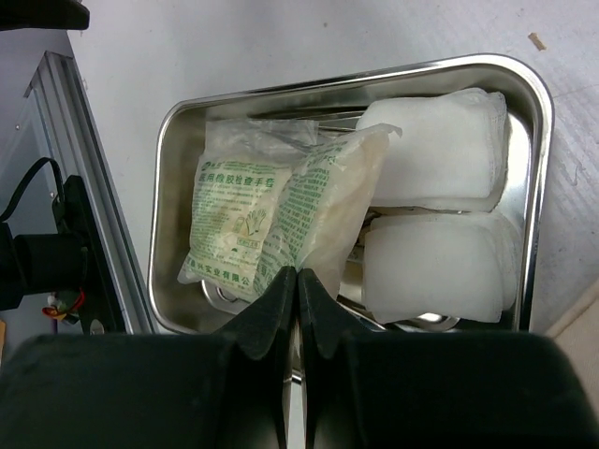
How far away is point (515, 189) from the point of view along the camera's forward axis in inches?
6.79

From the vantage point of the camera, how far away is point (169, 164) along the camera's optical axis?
0.278 m

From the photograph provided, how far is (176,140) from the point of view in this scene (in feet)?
0.913

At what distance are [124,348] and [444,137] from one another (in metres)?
0.181

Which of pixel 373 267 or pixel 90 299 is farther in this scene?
pixel 90 299

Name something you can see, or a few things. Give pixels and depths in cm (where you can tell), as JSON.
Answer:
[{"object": "green packet", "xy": [271, 220]}, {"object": "steel tray", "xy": [535, 187], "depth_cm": 14.8}]

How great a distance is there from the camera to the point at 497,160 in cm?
17.2

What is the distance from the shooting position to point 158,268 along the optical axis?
276 mm

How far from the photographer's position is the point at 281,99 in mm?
224

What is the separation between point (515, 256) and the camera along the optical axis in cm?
16.8

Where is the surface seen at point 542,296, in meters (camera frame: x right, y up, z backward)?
(0.110, -0.033, -0.164)

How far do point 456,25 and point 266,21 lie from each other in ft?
0.454

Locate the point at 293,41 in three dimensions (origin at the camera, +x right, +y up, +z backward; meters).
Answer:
(-0.003, 0.125, -0.252)

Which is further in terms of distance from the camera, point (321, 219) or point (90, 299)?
point (90, 299)

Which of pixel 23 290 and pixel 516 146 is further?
pixel 23 290

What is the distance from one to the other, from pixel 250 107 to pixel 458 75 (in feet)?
0.416

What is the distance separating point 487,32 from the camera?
180mm

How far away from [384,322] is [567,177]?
0.358 ft
